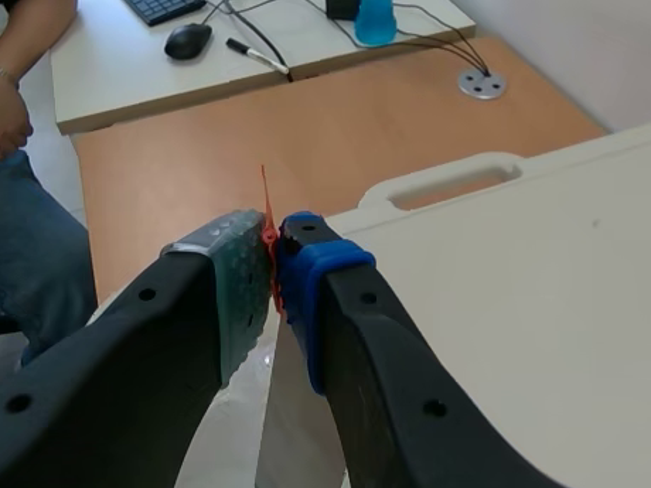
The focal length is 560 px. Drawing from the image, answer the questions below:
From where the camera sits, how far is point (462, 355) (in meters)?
0.31

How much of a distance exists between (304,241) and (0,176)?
3.197 ft

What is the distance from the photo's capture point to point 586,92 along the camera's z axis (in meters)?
0.79

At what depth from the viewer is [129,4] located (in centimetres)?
99.3

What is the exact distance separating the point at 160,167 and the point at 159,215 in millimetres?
87

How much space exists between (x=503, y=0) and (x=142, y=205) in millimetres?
655

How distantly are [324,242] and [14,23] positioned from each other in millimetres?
972

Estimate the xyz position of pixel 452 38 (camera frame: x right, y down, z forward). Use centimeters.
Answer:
(21.5, -34.9, 92.3)

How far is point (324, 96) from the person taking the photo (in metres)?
0.83

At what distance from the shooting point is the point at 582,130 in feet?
2.53

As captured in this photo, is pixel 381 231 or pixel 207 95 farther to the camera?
pixel 207 95

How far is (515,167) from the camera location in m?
0.41

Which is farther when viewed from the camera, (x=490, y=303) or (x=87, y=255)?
(x=87, y=255)

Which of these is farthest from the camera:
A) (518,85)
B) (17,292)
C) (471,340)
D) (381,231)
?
(17,292)

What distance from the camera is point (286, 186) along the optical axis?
71.7cm

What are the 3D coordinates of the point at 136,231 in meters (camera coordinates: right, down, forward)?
(-0.230, -0.016, 0.676)

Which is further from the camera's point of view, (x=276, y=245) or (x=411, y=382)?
(x=276, y=245)

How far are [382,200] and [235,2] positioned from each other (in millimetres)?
760

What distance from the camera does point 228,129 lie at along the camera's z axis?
788mm

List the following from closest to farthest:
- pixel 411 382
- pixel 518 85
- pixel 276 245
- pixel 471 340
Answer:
pixel 411 382, pixel 276 245, pixel 471 340, pixel 518 85

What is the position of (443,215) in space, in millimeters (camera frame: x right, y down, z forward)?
(79, -19, 372)

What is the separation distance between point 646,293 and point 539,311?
0.223 feet

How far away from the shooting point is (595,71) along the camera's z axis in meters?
0.76
